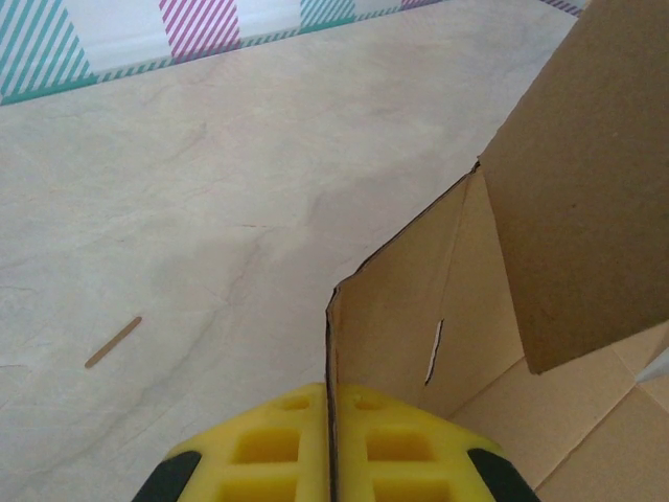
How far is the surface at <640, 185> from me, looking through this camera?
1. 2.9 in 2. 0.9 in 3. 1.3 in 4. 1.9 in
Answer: 1.
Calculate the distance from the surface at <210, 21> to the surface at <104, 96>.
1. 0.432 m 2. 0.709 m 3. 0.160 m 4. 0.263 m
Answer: 3.
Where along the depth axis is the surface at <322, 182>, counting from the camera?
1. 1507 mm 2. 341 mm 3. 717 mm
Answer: 2.
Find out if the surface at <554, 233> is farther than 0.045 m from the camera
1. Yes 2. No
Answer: 1.
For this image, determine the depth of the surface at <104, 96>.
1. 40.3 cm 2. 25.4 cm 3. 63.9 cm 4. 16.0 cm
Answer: 1.
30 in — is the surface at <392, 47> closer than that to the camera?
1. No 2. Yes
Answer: 2.
